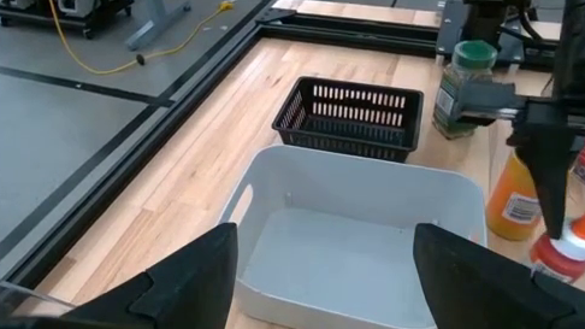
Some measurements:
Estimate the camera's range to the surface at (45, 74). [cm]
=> Approximately 236.9 cm.
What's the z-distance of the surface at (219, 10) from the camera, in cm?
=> Approximately 290.0 cm.
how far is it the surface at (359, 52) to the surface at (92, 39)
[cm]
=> Approximately 260.0 cm.
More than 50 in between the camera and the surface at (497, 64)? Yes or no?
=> No.
